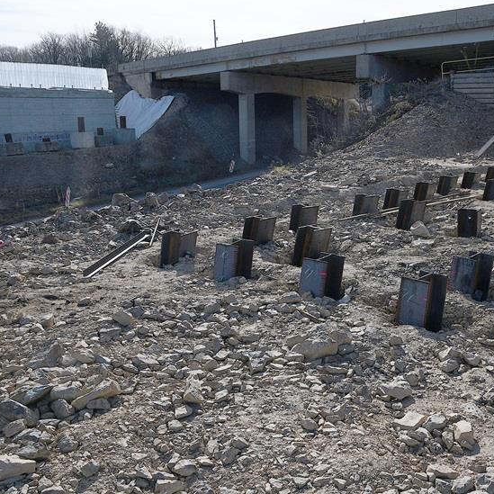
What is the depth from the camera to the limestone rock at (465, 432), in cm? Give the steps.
Edge pixels: (464, 420), (464, 446)
Real size across the view ≈ 19.9 cm
Size in the image = 446 - 420 = 26 px
Focal length ≈ 610 px
Distance from the camera = focal length × real size / size in the image = 610 × 19.9 / 26 = 466.9 cm
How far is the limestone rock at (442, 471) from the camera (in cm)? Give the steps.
Edge pixels: (425, 469), (458, 474)
Real size across the view ≈ 22.7 cm
Size in the image = √((458 - 425)² + (474 - 469)²) = 33 px
Distance from the camera = focal length × real size / size in the image = 610 × 22.7 / 33 = 419.6 cm
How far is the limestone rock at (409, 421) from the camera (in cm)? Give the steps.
Edge pixels: (396, 428), (424, 414)
Real size across the view ≈ 23.9 cm
Size in the image = √((424 - 396)² + (428 - 414)²) = 31 px
Distance from the camera = focal length × real size / size in the image = 610 × 23.9 / 31 = 470.3 cm
